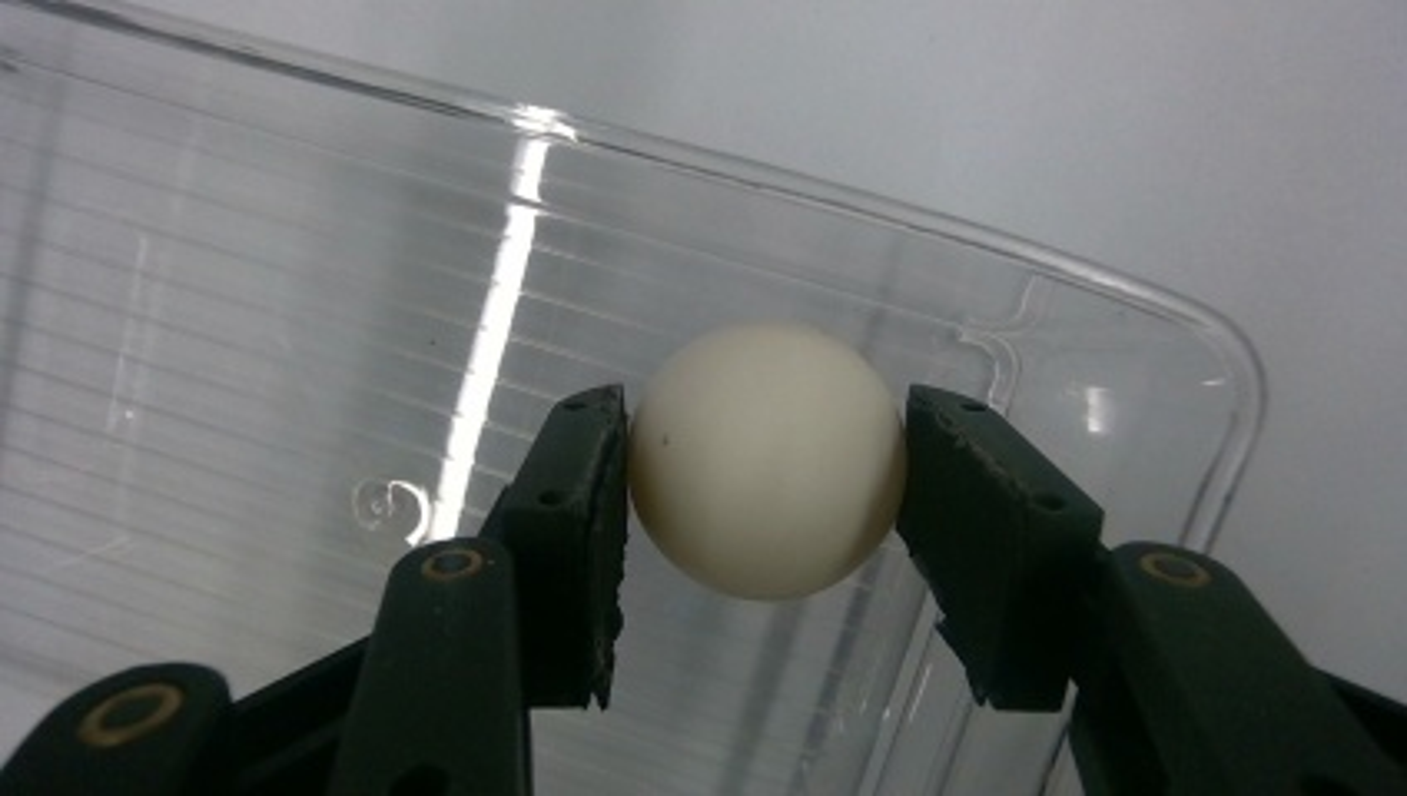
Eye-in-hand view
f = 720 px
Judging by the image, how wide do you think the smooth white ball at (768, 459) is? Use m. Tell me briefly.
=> The smooth white ball at (768, 459) has a width of 0.036m.
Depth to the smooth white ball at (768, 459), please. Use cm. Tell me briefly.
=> The smooth white ball at (768, 459) is at a depth of 8.8cm.
